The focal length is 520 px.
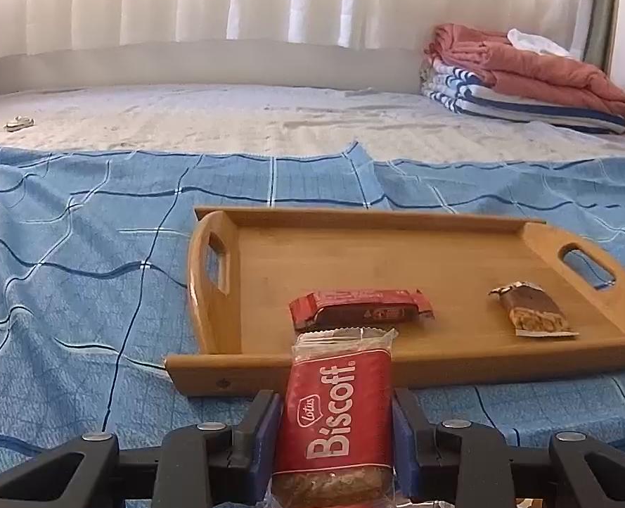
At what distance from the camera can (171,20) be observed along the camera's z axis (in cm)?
146.1

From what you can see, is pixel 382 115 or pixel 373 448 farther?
pixel 382 115

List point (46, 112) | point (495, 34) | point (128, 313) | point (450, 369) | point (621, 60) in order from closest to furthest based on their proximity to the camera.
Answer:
point (450, 369), point (128, 313), point (46, 112), point (621, 60), point (495, 34)

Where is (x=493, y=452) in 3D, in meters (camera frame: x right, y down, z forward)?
(0.033, 0.036, 0.086)

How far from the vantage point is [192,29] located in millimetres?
1479

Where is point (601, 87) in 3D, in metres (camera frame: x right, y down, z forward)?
(0.825, -0.490, 1.300)

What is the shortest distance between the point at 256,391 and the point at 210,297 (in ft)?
0.249

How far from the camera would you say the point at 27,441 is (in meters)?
0.232

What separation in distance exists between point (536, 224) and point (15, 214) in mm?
559

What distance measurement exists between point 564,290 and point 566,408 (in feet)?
0.557

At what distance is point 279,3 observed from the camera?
1478 mm

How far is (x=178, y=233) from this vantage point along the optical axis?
0.481 meters

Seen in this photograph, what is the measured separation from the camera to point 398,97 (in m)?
1.553

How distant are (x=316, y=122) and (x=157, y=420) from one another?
89.8cm

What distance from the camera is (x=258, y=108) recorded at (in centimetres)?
119.1

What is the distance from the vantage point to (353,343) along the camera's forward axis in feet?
0.543

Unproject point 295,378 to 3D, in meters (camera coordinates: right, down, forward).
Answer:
(-0.005, 0.038, 0.156)

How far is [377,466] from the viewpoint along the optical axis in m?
0.123

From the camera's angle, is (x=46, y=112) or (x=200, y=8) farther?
(x=200, y=8)

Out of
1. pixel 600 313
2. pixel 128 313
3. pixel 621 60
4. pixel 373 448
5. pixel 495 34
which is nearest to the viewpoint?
pixel 373 448

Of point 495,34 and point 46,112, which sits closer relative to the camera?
point 46,112

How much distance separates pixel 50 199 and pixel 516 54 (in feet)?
3.875

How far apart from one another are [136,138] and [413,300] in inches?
26.87
